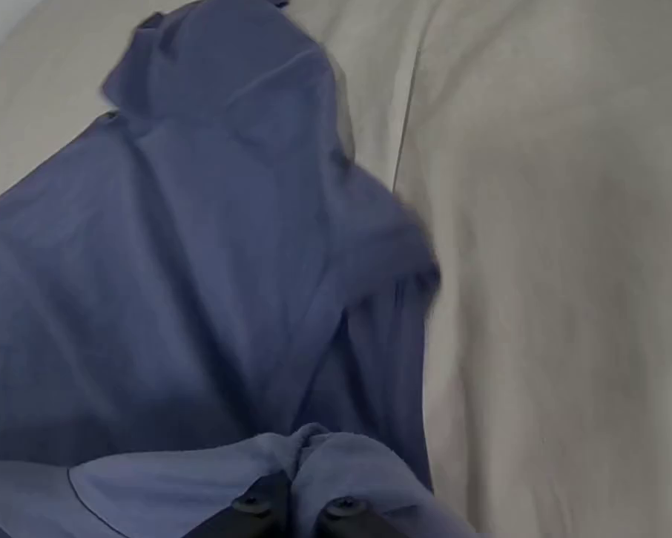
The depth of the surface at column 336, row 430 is 0.178 m.
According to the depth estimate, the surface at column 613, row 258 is 0.164 m from the camera.
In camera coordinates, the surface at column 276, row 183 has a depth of 0.232 m.
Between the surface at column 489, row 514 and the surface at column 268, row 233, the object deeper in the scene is the surface at column 268, row 233.
